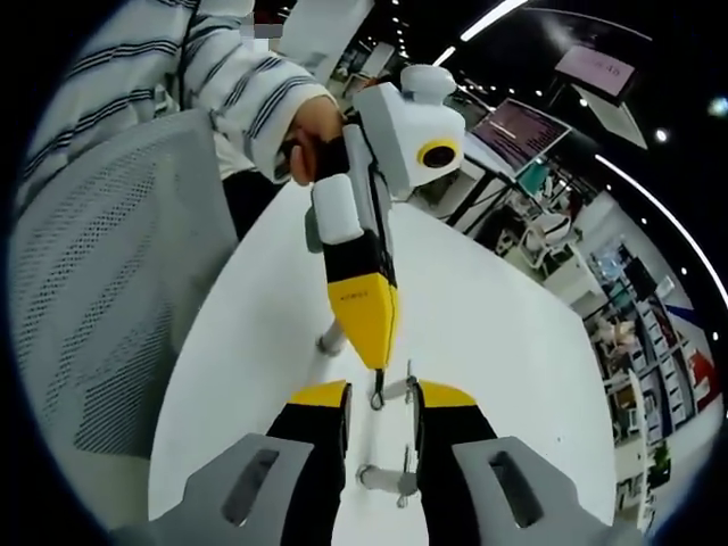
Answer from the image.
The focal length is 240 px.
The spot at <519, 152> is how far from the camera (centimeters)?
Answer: 50.3 cm or so.
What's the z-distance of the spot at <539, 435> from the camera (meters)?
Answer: The depth is 0.273 m.
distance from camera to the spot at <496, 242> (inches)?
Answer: It's 76.3 in away.
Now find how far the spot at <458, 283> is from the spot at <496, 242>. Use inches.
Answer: It comes to 71.4 in.
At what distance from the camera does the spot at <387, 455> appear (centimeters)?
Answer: I'd say 18.2 cm.
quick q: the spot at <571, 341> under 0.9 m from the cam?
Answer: Yes
